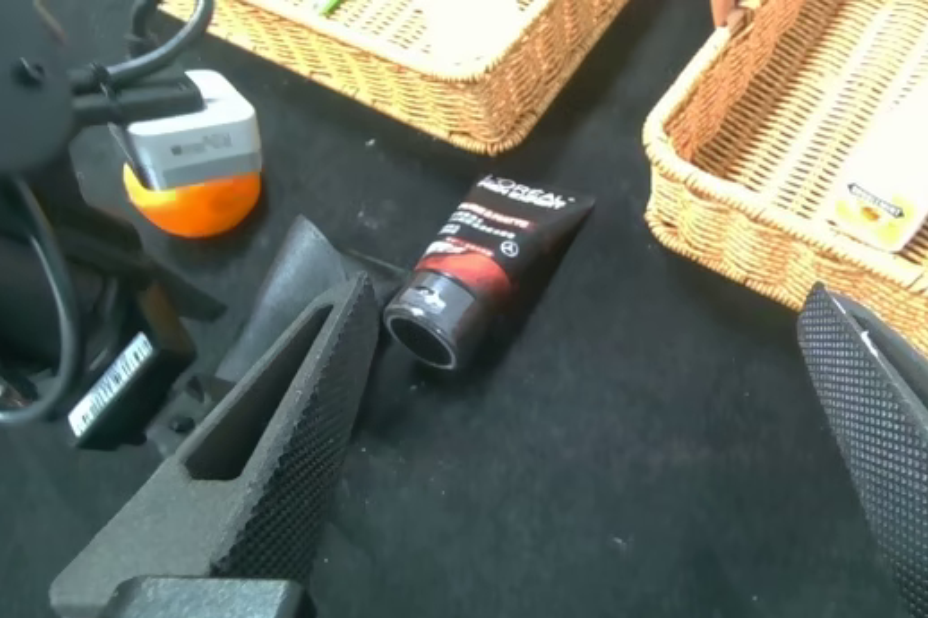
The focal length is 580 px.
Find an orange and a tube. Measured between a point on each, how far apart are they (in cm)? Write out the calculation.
Orange: pixel (196, 212), depth ≈ 35.1 cm
Tube: pixel (509, 226), depth ≈ 31.4 cm
Difference across the image ≈ 19.3 cm
Depth difference = 35.1 − 31.4 = 3.7 cm
Distance = √(difference across the image² + depth difference²) = √(19.3² + 3.7²) = 19.7 cm
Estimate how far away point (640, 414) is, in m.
0.287
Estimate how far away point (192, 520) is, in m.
0.071
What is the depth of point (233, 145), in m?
0.210
